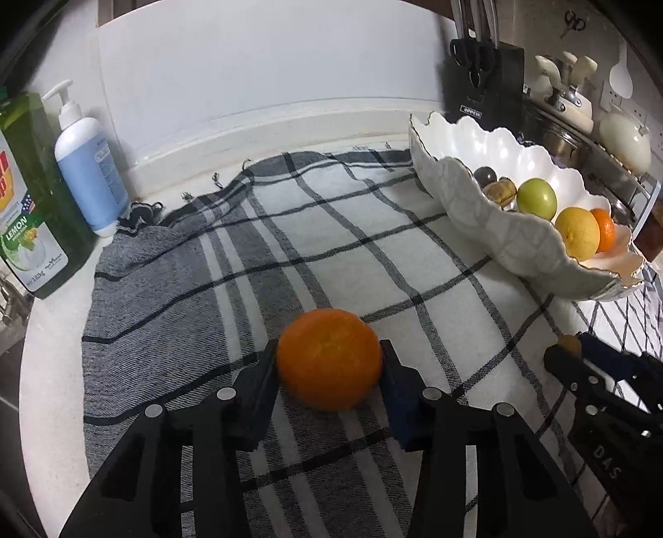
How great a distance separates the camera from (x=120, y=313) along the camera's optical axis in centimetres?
13.9

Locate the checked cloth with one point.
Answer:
(331, 231)

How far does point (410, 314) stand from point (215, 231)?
164 millimetres

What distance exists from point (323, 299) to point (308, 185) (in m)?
0.136

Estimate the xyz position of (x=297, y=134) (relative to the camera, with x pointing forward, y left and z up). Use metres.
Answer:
(0.298, 0.042, 0.195)

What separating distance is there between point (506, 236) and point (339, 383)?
127mm

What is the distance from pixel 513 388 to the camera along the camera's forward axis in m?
0.112

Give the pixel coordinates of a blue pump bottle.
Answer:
(89,166)

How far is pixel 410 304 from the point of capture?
0.152 metres

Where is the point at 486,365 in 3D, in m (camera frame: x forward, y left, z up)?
(0.124, -0.093, -0.050)

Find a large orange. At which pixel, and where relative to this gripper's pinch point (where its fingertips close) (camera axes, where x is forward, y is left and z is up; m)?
(329, 359), offset (-0.042, -0.001, 0.007)

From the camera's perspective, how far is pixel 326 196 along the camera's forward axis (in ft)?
0.741

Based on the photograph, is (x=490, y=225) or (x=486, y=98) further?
(x=486, y=98)

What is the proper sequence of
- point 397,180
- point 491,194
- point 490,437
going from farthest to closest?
1. point 397,180
2. point 491,194
3. point 490,437

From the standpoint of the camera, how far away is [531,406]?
103 millimetres

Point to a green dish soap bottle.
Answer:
[28, 198]

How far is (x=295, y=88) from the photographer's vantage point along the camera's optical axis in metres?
0.261

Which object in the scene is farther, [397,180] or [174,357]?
[397,180]

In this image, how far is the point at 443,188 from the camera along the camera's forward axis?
15.5 centimetres

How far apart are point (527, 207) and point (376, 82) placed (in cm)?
28.1

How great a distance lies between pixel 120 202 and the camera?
196mm
